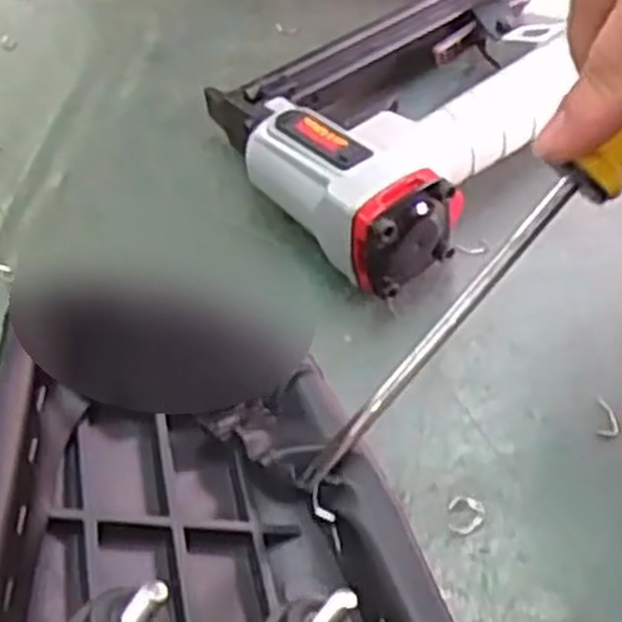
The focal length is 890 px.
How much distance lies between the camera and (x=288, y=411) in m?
0.289

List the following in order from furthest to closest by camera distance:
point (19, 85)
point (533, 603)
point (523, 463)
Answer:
point (19, 85) > point (523, 463) > point (533, 603)

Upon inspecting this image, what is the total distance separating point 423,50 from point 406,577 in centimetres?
28.5

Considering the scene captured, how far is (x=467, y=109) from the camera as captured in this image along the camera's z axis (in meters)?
0.384

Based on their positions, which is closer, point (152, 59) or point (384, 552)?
point (384, 552)

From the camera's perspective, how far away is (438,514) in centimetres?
30.1

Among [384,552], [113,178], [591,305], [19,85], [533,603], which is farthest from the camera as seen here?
[19,85]

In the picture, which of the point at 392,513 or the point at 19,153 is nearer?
the point at 392,513

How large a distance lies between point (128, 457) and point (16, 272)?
5.99 inches

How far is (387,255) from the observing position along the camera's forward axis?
13.28 inches

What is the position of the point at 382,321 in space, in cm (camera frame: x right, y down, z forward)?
(2.8, 0.4, 35.4)

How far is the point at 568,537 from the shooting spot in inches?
11.50

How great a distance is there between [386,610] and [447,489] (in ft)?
0.227

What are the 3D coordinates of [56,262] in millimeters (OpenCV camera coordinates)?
(-109, -21, 385)

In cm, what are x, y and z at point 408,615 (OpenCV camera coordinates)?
(2.6, 8.1, 24.3)

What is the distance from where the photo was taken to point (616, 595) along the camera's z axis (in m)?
0.282

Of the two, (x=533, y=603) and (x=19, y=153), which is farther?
(x=19, y=153)

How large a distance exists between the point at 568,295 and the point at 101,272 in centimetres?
19.4

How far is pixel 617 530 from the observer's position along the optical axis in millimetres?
293

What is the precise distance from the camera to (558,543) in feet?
0.954

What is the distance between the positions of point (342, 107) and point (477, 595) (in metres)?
0.243

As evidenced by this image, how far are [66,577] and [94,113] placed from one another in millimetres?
284

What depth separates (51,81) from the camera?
0.472 m
